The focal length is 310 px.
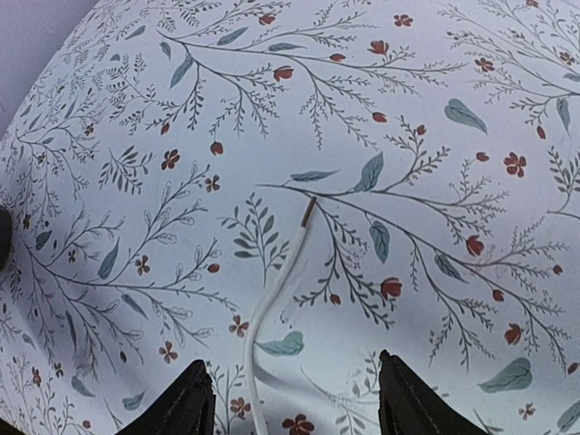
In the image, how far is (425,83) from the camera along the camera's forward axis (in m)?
0.183

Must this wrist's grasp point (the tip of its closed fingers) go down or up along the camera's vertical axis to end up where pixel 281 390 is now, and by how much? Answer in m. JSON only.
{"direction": "down", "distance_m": 0.045}

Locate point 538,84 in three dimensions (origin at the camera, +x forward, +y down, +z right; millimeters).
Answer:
(162, -96, 182)

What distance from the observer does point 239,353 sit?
0.165m

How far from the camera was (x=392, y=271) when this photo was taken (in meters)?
0.158

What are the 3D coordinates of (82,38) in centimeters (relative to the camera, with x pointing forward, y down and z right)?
(33.8, -26.7, -31.5)

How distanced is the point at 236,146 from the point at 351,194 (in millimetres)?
85

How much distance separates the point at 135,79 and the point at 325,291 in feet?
0.865

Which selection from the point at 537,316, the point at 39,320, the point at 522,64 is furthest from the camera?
the point at 39,320

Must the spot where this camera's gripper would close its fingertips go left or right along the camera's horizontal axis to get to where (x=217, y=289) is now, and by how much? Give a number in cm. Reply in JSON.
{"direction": "left", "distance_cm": 4.6}

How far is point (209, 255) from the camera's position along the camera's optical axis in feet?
0.610

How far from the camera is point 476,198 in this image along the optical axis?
15.6cm

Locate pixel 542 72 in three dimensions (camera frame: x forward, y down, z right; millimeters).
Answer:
(163, -109, 191)

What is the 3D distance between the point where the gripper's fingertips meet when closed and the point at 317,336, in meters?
0.067

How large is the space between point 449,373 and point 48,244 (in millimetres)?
334

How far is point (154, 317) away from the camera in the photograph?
0.602 feet

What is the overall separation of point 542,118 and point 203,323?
0.858 feet

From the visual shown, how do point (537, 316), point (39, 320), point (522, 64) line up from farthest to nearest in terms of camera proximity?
point (39, 320), point (522, 64), point (537, 316)

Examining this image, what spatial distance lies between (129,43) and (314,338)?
1.168ft

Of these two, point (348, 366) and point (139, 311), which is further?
point (139, 311)

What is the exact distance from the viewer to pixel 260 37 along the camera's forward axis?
0.230 meters

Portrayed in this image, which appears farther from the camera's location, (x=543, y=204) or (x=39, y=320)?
(x=39, y=320)

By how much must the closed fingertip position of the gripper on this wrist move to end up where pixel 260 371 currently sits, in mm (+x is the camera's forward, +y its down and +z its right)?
(66, 35, -19)

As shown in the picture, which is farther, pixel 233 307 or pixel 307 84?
pixel 307 84

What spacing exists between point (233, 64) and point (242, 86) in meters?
0.029

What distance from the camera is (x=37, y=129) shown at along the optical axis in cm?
29.6

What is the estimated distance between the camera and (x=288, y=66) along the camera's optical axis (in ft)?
0.699
